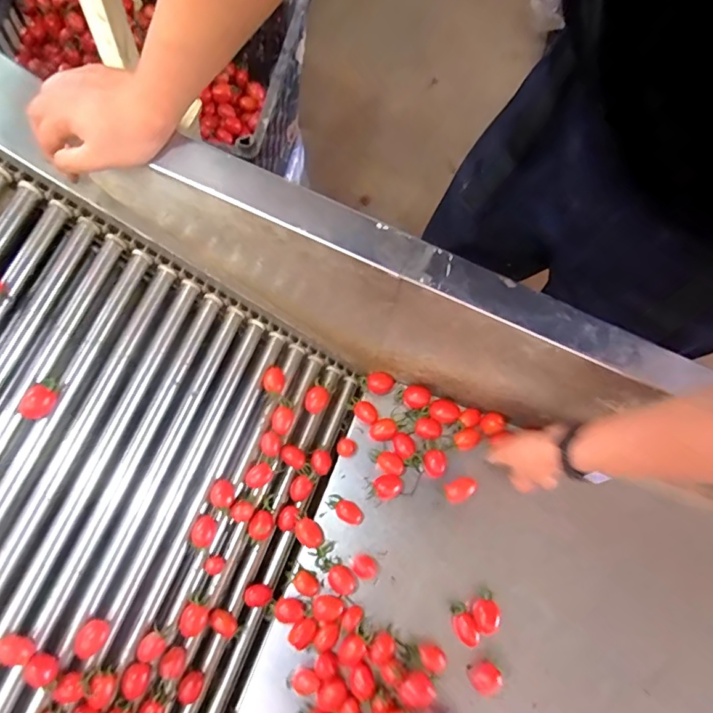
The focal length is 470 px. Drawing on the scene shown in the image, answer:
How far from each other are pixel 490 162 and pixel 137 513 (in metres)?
0.563

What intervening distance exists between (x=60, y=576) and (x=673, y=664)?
2.265 ft

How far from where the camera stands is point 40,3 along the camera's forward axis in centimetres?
75.1

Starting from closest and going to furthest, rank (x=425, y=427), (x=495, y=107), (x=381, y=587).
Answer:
(x=381, y=587) → (x=425, y=427) → (x=495, y=107)

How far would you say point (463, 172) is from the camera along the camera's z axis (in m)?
0.628

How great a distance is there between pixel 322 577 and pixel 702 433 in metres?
0.405

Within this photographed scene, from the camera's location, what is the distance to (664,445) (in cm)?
38.3

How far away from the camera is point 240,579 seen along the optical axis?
54.9 cm

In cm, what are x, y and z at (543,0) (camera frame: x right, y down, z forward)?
(49.3, -94.7, 141.9)

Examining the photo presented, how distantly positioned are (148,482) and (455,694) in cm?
42.4

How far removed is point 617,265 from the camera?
478 millimetres

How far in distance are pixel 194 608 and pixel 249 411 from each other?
0.775ft

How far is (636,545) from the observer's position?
0.604m

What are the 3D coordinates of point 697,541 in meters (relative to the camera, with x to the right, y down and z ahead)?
(0.418, 0.232, 0.603)

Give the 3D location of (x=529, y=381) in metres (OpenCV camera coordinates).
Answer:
(0.177, 0.029, 0.508)

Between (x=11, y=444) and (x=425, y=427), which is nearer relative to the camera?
(x=11, y=444)

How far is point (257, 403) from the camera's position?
58.9cm

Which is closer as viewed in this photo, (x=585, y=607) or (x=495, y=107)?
(x=585, y=607)

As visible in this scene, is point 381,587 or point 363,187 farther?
point 363,187

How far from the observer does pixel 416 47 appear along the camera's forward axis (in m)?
1.444

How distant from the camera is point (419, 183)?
4.566 feet

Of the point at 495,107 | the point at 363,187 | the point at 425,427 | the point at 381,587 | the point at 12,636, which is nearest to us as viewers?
the point at 12,636

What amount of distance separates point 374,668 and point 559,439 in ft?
1.064
